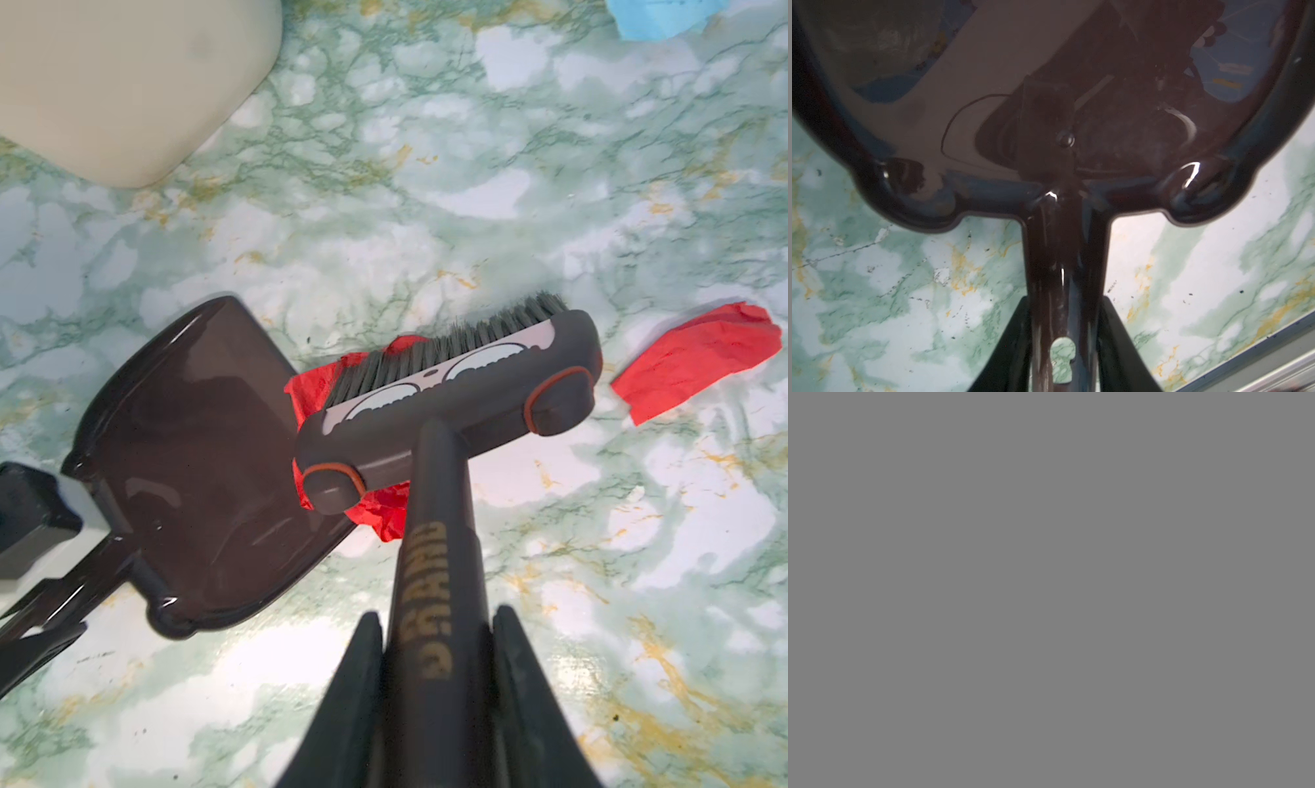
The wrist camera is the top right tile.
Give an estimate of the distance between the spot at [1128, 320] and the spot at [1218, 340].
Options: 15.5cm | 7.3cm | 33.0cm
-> 7.3cm
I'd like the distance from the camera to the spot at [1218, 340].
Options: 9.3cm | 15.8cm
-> 15.8cm
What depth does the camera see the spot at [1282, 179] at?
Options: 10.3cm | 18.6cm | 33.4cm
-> 10.3cm
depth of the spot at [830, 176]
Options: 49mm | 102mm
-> 102mm
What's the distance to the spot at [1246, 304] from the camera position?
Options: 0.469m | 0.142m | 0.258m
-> 0.142m
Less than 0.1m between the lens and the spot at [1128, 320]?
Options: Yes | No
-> No
